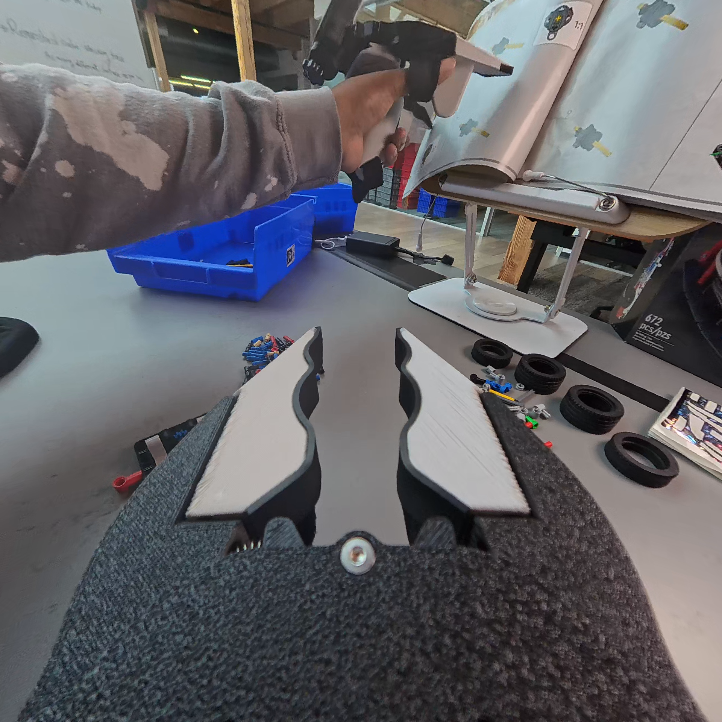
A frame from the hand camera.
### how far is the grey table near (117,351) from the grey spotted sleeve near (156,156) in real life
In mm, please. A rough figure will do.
Somewhere around 194 millimeters.

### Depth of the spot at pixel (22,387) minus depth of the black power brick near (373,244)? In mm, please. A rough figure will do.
Close to -369 millimeters.

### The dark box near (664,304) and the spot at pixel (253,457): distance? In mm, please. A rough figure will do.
I get 494 millimeters.

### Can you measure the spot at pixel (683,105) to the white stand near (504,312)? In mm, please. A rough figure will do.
Around 238 millimeters, point to point.

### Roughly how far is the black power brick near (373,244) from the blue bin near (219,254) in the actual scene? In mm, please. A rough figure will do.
Close to 304 millimeters.

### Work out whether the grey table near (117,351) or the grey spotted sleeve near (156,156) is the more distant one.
I think the grey table.

